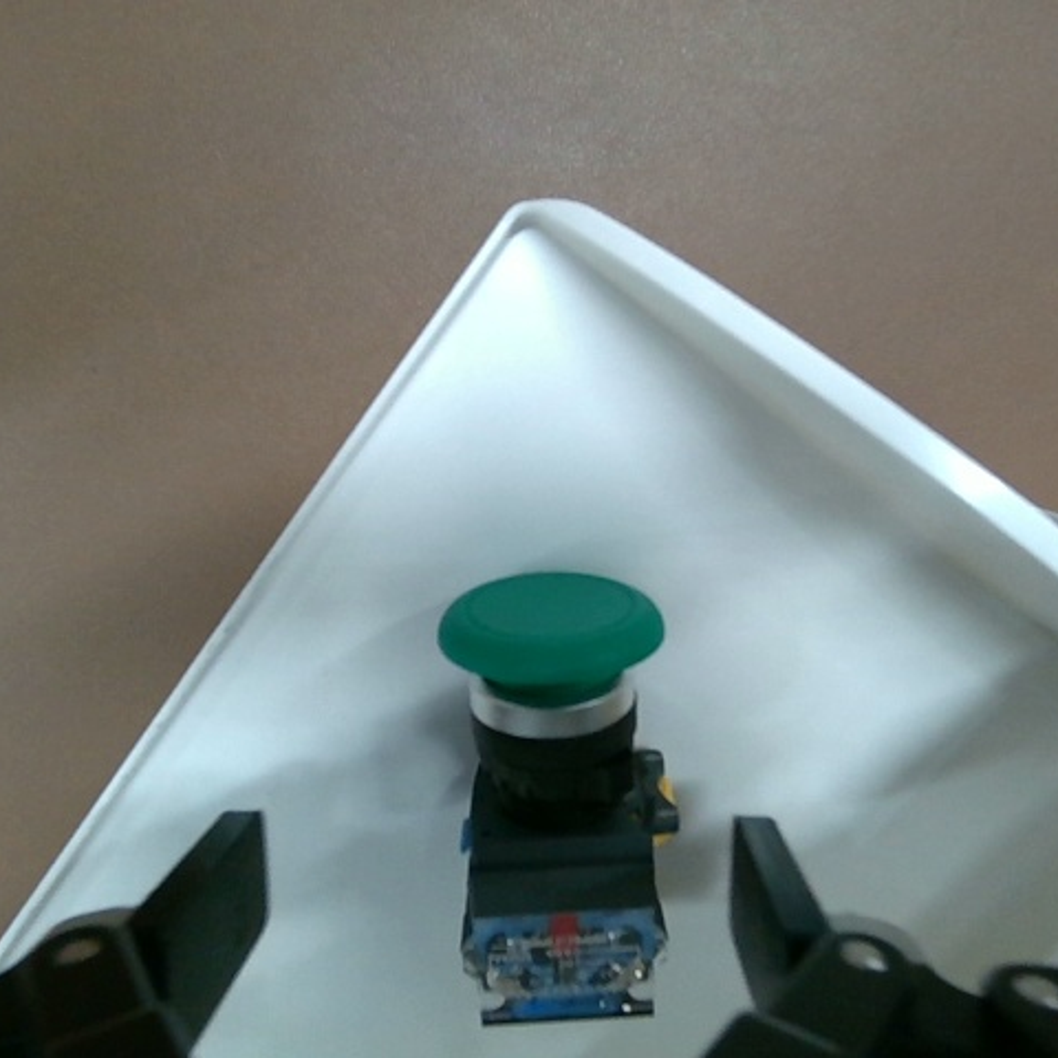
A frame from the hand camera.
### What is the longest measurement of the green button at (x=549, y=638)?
4.0 centimetres

